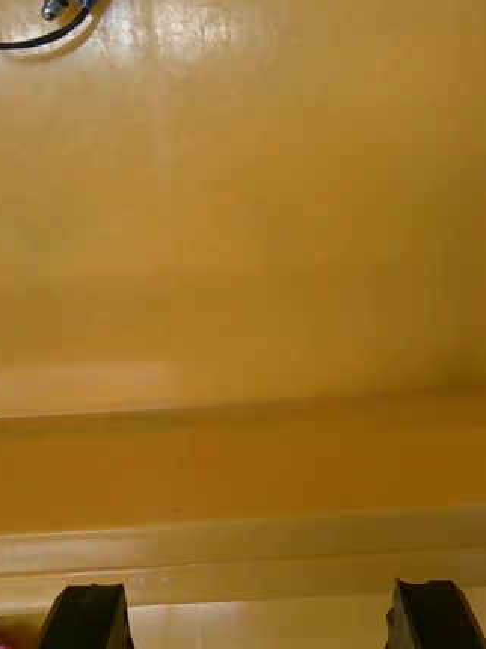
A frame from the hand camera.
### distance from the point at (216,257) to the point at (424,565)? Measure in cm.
12.2 centimeters.

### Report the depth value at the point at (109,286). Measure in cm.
21.8 centimeters.

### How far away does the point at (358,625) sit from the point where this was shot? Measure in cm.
26.7 centimeters.

